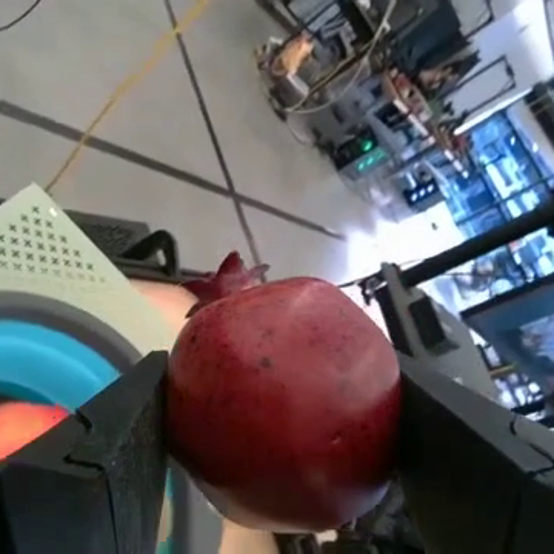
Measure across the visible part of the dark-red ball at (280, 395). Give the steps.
Physical span: about 4.2 cm
Endpoints: (167, 379), (398, 413)
Apparent span = sqrt((398 - 167)^2 + (413 - 379)^2) = 233 px
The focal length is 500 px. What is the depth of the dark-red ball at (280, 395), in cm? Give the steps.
Distance = focal length * physical span / apparent span = 500 * 4.2 / 233 = 9.0 cm
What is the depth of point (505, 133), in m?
4.620
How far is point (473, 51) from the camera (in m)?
4.149
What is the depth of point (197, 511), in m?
0.296
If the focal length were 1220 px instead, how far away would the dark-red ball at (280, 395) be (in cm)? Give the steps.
Distance = focal length * physical span / apparent span = 1220 * 4.2 / 233 = 22.0 cm
